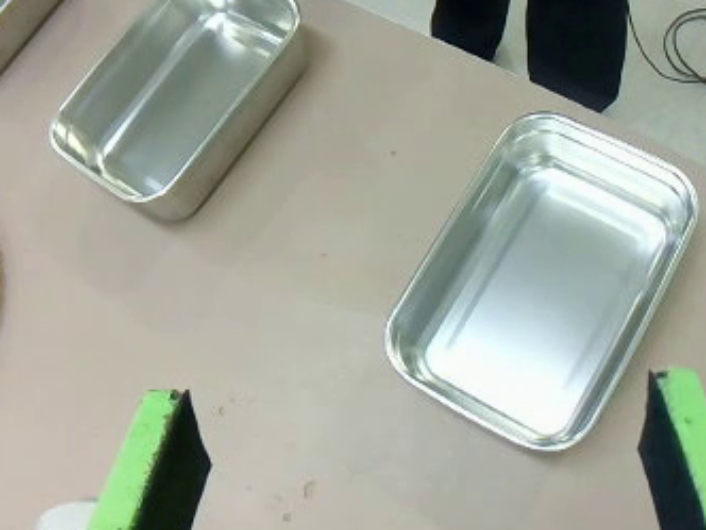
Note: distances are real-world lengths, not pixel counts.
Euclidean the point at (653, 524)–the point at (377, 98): 13.3 inches.
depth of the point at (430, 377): 18.3 inches.
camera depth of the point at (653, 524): 15.9 inches.
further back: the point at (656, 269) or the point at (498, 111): The point at (498, 111).
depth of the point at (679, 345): 17.1 inches.
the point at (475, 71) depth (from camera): 20.8 inches.
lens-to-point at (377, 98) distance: 21.1 inches.
